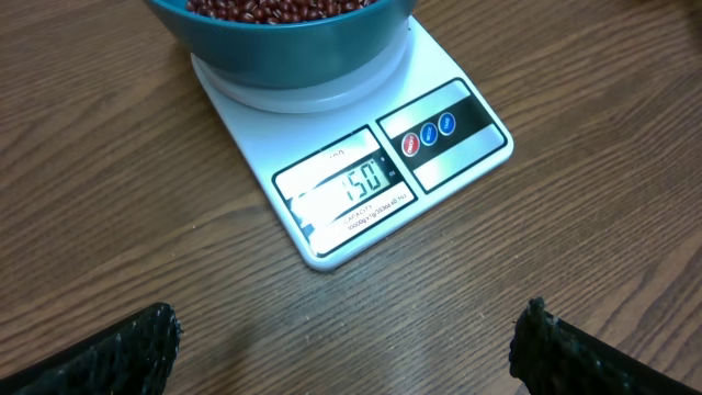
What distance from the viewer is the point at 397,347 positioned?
19.3 cm

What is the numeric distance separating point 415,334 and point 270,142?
0.138 metres

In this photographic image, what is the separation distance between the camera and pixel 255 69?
17.2 centimetres

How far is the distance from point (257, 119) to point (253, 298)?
0.350 ft

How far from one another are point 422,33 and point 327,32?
124 millimetres

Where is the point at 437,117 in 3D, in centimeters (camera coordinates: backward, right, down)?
(-22.5, 5.3, -5.1)

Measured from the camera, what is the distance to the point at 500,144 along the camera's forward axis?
0.735 ft

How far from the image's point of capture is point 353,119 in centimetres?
21.9

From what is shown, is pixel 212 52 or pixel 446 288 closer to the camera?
pixel 212 52

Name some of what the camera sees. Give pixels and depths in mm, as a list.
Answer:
- scale (439, 155): 218 mm
- bowl (286, 49): 154 mm

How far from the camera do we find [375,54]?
196 mm

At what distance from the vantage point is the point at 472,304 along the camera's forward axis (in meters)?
0.203

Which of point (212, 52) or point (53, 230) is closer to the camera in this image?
point (212, 52)

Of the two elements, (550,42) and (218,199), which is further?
(550,42)

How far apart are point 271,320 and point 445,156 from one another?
0.140 metres

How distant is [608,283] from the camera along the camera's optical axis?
210 millimetres

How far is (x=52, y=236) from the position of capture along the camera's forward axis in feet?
0.685

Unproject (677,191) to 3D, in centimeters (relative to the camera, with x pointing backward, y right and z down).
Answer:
(-23.4, 21.6, -0.5)
